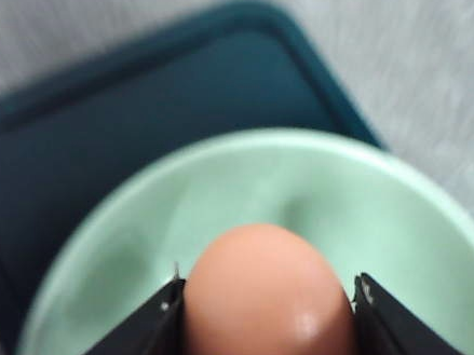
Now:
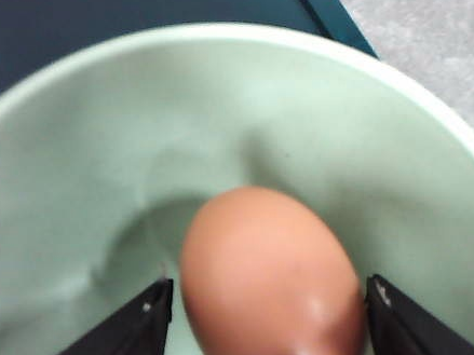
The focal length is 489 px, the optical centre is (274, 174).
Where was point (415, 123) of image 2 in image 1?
[416, 199]
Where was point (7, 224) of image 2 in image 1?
[123, 268]
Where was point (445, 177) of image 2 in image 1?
[439, 238]
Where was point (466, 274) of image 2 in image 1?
[458, 312]
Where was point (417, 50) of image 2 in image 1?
[413, 140]
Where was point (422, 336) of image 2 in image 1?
on the gripper
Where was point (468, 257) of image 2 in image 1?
[458, 299]
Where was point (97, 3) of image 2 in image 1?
[168, 103]
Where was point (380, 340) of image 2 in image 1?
on the gripper
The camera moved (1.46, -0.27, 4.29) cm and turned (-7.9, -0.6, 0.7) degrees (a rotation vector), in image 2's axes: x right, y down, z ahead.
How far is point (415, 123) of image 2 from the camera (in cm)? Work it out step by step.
Same point in image 1: (416, 199)
Lens distortion: small
Without the rotation = (416, 199) rotated by (7.9, 0.6, -0.7) degrees = (422, 130)
Disparity in x = 422 - 415 = 7 px, too small to triangulate
Depth ≈ 10.8 cm
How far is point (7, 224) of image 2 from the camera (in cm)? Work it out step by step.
Same point in image 1: (123, 268)
Lens distortion: small
Without the rotation = (123, 268) rotated by (7.9, 0.6, -0.7) degrees = (132, 201)
Disparity in x = 132 - 7 = 125 px
Pixels from centre = 132 - 274 = -142 px
Depth = (focal length · move right - pixels from centre · move ahead) / disparity = (489 · 1.46 - (-142) · 4.29) / 125 = (713.94 - (-609.18)) / 125 = 1323.12 / 125 = 10.6 cm
